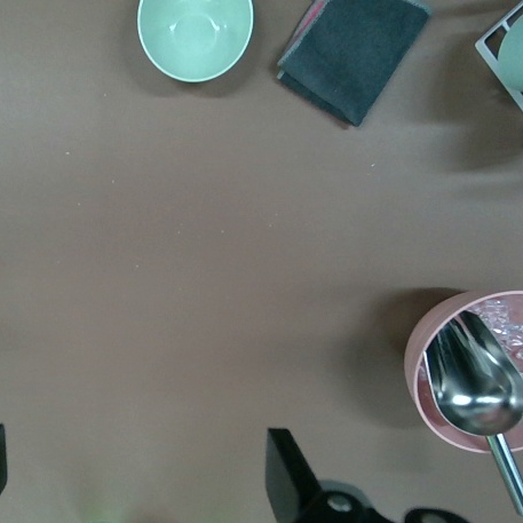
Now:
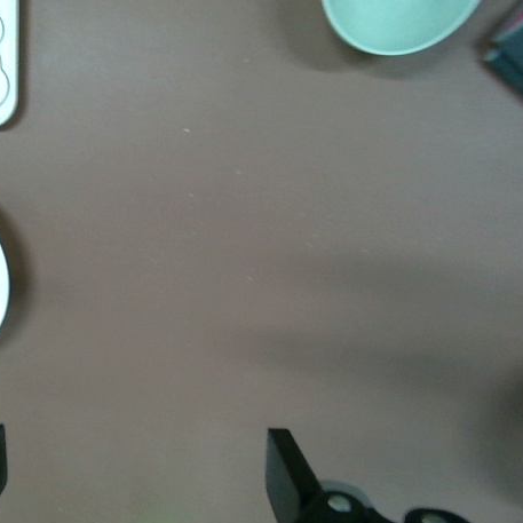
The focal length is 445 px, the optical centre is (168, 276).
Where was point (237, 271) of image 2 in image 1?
[125, 262]
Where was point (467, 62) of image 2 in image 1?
[267, 80]
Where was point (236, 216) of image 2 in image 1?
[117, 217]
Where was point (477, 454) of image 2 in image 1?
[344, 389]
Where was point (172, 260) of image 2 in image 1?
[71, 259]
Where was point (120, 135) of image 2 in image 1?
[15, 163]
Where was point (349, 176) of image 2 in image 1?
[198, 175]
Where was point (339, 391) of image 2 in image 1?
[225, 352]
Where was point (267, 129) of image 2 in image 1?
[129, 146]
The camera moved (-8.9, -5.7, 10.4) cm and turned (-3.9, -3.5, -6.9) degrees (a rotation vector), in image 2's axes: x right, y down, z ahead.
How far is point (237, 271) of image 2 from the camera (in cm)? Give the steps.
Match in image 1: (125, 262)
Lens distortion: small
Corrected for the turn = (125, 262) rotated by (3.9, 3.5, 6.9) degrees = (156, 228)
Disparity in x = 156 − 237 = -81 px
Pixels from centre = 156 − 168 = -12 px
Depth = (focal length × move right − pixels from centre × move ahead) / disparity = (445 × (-8.9) − (-12) × 10.4) / (-81) = (-3960.5 − (-124.8)) / (-81) = -3835.7 / (-81) = 47.4 cm
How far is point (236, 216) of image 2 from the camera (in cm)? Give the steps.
Match in image 1: (117, 217)
Lens distortion: small
Corrected for the turn = (117, 217) rotated by (3.9, 3.5, 6.9) degrees = (153, 182)
Disparity in x = 153 − 236 = -83 px
Pixels from centre = 153 − 168 = -15 px
Depth = (focal length × move right − pixels from centre × move ahead) / disparity = (445 × (-8.9) − (-15) × 10.4) / (-83) = (-3960.5 − (-156)) / (-83) = -3804.5 / (-83) = 45.8 cm
